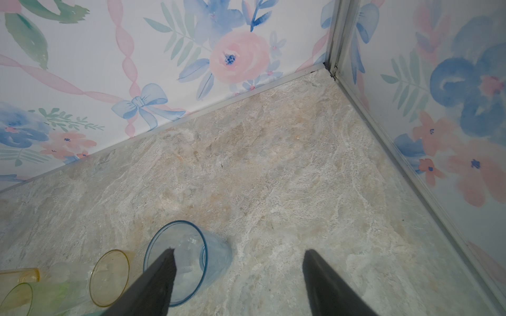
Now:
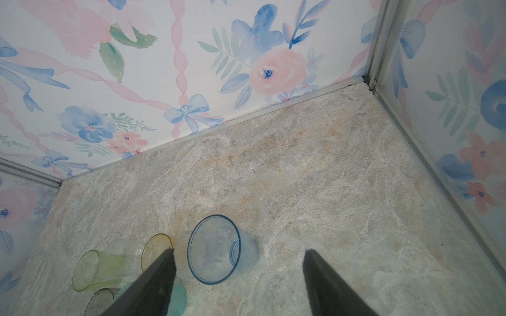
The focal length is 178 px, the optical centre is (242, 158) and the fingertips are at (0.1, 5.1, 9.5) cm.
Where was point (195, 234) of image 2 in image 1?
[153, 246]
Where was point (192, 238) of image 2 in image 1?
[149, 252]
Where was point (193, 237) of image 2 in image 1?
[150, 251]
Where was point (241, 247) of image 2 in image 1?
[209, 254]
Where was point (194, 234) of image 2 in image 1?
[152, 246]
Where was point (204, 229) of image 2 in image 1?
[167, 237]
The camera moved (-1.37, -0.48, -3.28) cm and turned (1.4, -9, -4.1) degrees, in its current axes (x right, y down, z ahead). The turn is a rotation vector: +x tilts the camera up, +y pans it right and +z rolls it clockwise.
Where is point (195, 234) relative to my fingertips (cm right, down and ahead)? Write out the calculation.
Same point in image 1: (153, 246)
Lens distortion: small
Corrected for the turn = (153, 246) rotated by (-1.4, 9, 4.1) degrees = (179, 240)
Disparity in x = 179 − 195 = -16 px
Pixels from centre = 179 − 242 = -63 px
Depth = (focal length × move right − pixels from centre × move ahead) ÷ disparity = (178 × (-1.37) − (-63) × (-3.28)) ÷ (-16) = (-243.86 − 206.64) ÷ (-16) = -450.5 ÷ (-16) = 28.2 cm
Right of the camera ≈ -7.4 cm
Down from the camera ≈ 11.3 cm
From the fingertips = (right, down, depth) − fingertips = (-7.4, 11.3, 28.2) − (0.1, 5.1, 9.5) = (-7.5, 6.2, 18.7) cm
Between the fingers? no
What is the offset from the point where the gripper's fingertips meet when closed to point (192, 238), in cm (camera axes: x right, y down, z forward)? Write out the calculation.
Same point in image 1: (149, 252)
Lens distortion: small
Corrected for the turn = (149, 252) rotated by (-1.4, 9, 4.1) degrees = (175, 245)
Disparity in x = 175 − 192 = -17 px
Pixels from centre = 175 − 242 = -67 px
Depth = (focal length × move right − pixels from centre × move ahead) ÷ disparity = (178 × (-1.37) − (-67) × (-3.28)) ÷ (-17) = (-243.86 − 219.76) ÷ (-17) = -463.62 ÷ (-17) = 27.3 cm
Right of the camera ≈ -7.7 cm
Down from the camera ≈ 11.5 cm
From the fingertips = (right, down, depth) − fingertips = (-7.7, 11.5, 27.3) − (0.1, 5.1, 9.5) = (-7.8, 6.4, 17.8) cm
Between the fingers? no
